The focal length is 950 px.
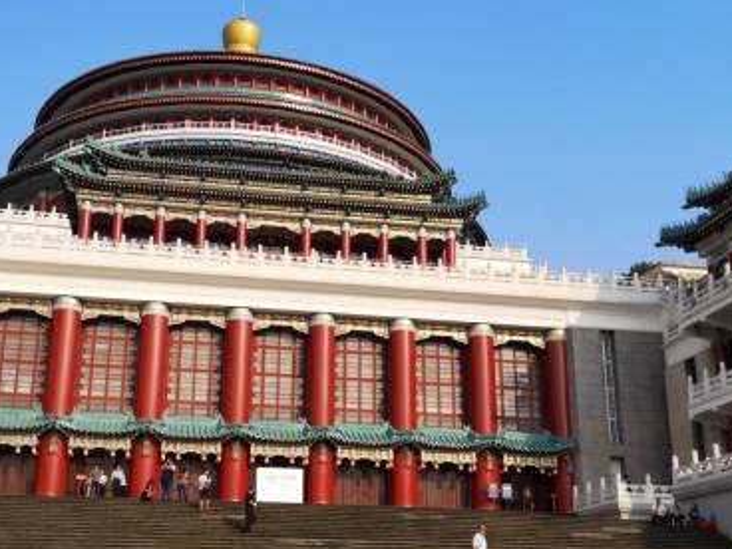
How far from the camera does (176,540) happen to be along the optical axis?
79.8 feet

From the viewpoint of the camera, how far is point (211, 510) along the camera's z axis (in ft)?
93.9

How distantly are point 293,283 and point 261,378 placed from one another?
172 inches

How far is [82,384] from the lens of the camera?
39.0 meters

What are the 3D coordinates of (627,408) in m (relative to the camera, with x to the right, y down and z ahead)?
(11.45, 5.91, 42.00)

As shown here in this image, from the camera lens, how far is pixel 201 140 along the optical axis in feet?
180

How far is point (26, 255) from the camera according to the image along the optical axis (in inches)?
1543

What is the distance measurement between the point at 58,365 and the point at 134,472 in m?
5.41

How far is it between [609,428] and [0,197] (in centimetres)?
4118

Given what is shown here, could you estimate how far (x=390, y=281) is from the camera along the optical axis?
138 ft

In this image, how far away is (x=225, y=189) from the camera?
161 ft

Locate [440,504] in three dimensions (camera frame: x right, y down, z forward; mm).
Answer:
(3147, 9733, 39914)

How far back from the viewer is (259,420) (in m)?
39.7

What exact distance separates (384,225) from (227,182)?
8728 millimetres

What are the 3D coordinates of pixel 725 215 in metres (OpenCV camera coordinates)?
(16.54, -2.67, 44.96)

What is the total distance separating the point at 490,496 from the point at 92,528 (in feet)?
61.3

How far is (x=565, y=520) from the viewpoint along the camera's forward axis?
97.4ft

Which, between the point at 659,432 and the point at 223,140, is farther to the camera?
the point at 223,140

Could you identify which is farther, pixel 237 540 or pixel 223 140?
pixel 223 140

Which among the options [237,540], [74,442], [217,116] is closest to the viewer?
[237,540]

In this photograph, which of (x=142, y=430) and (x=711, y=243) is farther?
(x=711, y=243)

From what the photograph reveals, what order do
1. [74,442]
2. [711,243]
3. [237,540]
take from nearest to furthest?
1. [237,540]
2. [74,442]
3. [711,243]

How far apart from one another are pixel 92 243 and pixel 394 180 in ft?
61.7
